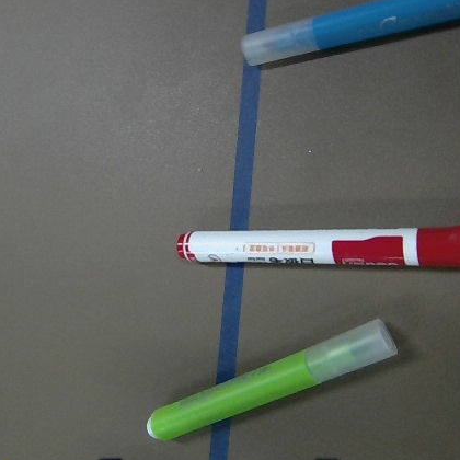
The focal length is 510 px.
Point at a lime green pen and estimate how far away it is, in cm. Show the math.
Pixel: (366, 344)
Edges: (262, 367), (276, 399)
Size in pixels = √((276 - 262)² + (399 - 367)²) = 35 px
Physical size ≈ 1.5 cm
Depth = focal length × physical size / size in pixels = 510 × 1.5 / 35 = 21.9 cm
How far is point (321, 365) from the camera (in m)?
0.217
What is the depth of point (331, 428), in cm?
22.4
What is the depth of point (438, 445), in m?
0.200
